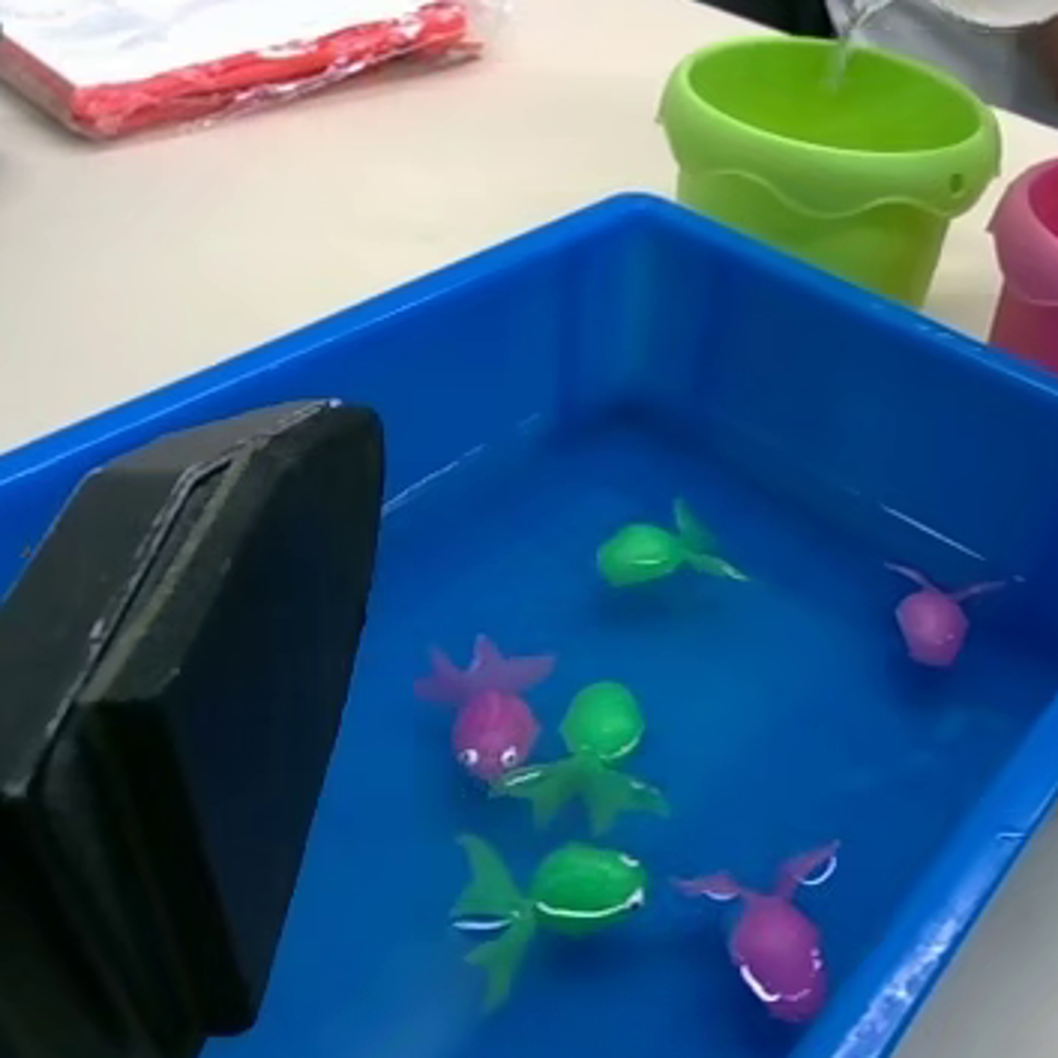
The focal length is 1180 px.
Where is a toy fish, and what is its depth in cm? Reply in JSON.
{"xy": [777, 942], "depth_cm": 22.3}
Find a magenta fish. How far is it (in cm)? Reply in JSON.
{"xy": [493, 735], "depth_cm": 25.7}
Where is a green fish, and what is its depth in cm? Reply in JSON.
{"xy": [645, 552], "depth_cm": 31.8}
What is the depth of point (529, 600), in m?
0.311
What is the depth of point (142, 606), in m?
0.061
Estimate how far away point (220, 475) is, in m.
0.071
